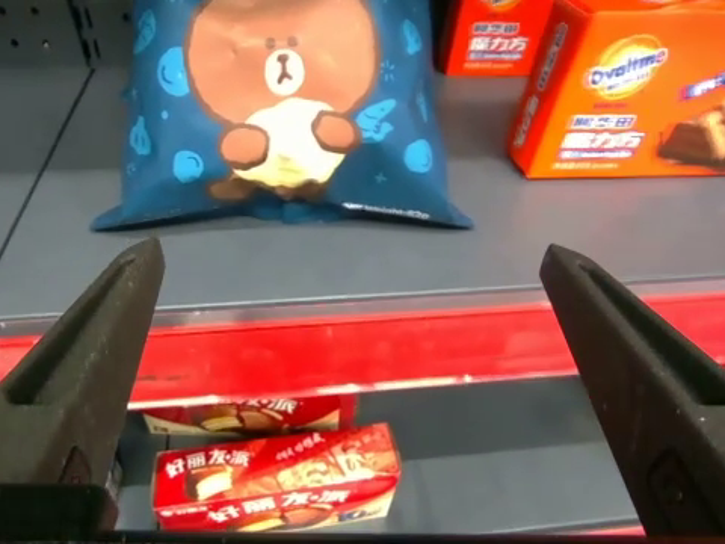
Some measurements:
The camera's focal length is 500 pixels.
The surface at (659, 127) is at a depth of 30.8 cm.
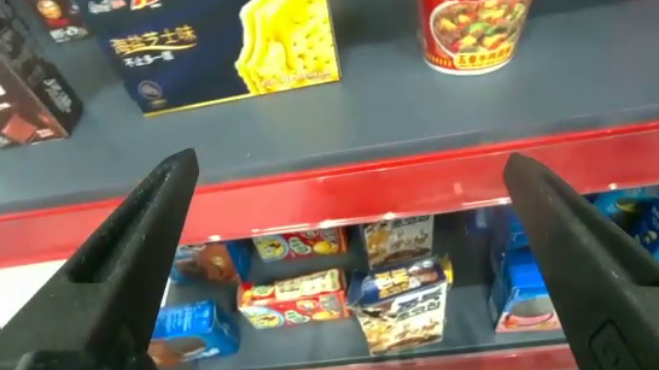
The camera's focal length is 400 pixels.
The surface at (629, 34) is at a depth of 28.3 cm.
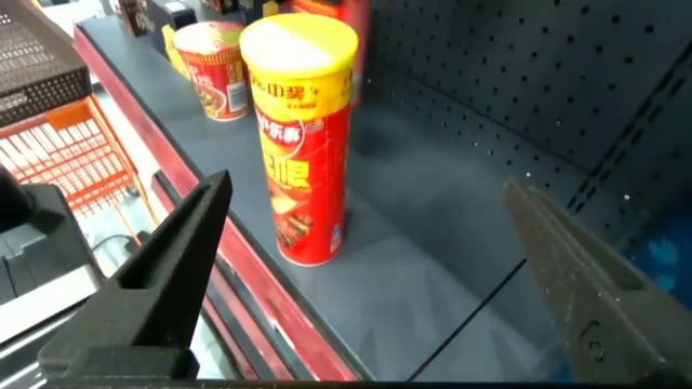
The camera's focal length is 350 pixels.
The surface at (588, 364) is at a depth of 8.1 cm.
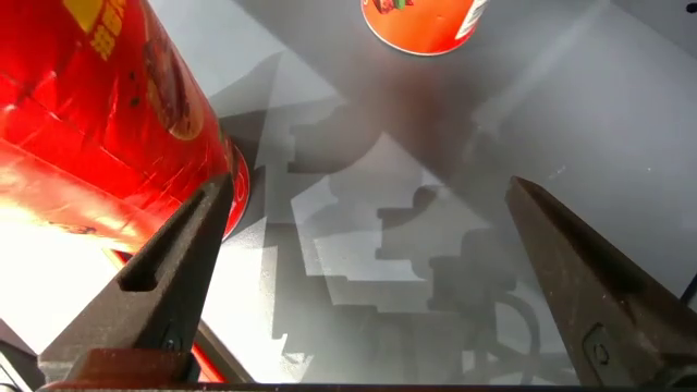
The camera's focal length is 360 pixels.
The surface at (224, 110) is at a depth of 20.7 cm.
